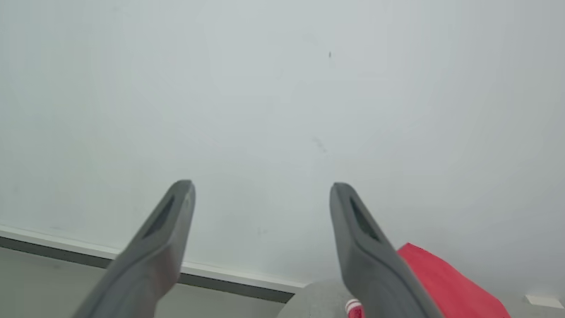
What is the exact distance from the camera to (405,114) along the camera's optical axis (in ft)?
1.940

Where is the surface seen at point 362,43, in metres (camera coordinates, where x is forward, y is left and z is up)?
(0.544, -0.121, 0.178)

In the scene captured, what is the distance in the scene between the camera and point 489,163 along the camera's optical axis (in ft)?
2.038

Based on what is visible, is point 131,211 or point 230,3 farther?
point 131,211

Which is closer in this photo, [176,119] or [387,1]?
[387,1]

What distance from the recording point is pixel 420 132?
0.604 metres

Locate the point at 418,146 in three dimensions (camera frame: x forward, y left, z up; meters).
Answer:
(0.616, -0.235, 0.021)

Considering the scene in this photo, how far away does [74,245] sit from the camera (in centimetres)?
77.3

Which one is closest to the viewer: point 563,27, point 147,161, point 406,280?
point 406,280

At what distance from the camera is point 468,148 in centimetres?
61.1

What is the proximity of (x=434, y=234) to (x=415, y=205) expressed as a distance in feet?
0.272

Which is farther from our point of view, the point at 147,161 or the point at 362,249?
the point at 147,161

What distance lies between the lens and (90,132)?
644 mm

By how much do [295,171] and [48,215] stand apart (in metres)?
0.573

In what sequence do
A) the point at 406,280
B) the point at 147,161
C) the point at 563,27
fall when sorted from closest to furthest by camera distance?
the point at 406,280, the point at 563,27, the point at 147,161

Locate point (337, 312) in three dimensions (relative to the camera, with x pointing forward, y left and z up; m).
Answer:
(0.431, -0.068, -0.194)

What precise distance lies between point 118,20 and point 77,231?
0.493m

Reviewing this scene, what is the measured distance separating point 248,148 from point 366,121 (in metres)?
0.215

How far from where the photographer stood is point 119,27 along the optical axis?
0.555 m

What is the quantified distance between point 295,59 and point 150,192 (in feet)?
1.304

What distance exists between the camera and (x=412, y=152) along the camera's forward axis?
0.622m

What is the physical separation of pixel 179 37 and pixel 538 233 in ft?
2.492

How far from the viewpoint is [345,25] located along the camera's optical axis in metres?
0.534
